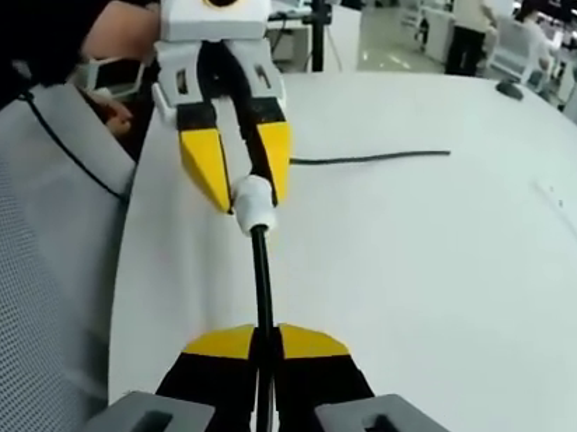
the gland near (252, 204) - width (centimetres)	2
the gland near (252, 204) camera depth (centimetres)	15
